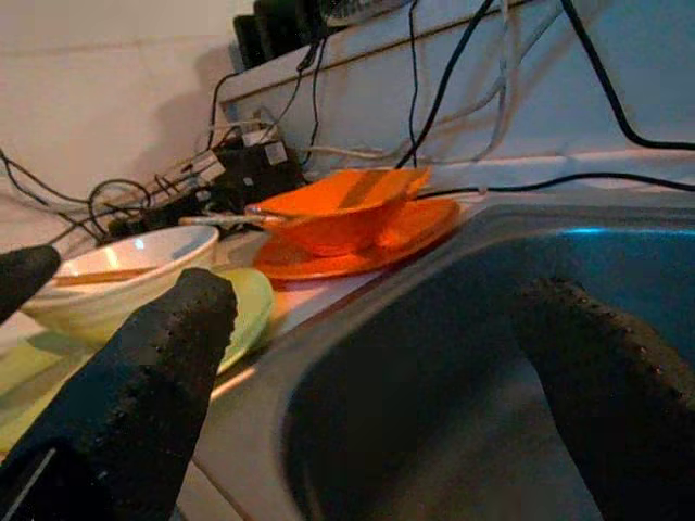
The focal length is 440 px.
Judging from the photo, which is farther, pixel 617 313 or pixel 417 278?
pixel 417 278

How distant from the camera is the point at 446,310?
404 millimetres

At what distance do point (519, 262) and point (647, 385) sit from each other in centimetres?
38.0

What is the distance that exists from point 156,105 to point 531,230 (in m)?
0.765

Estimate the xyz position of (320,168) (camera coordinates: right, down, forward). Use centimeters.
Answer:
(-5.2, -15.7, 79.5)

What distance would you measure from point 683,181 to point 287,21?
2.246ft

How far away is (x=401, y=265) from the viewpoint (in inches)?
16.26

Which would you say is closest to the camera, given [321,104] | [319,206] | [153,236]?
[153,236]

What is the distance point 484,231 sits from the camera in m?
0.448

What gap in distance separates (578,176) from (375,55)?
312 mm

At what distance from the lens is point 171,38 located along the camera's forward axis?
0.869 meters

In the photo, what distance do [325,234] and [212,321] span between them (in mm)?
347

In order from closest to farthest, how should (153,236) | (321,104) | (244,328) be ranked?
1. (244,328)
2. (153,236)
3. (321,104)

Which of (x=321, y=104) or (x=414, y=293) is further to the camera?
(x=321, y=104)

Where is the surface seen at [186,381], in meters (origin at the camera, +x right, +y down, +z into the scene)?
(-0.028, 0.022, 0.074)

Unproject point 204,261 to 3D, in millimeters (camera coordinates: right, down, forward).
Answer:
(-119, 5, 356)

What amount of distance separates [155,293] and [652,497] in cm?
32.7

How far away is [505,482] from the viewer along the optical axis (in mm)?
378

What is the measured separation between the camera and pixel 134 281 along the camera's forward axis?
1.026ft

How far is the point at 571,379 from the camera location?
8.2 cm

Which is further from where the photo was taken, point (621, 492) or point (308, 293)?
point (308, 293)

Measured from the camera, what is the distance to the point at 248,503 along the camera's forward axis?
0.649 feet

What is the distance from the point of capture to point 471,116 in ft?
1.808
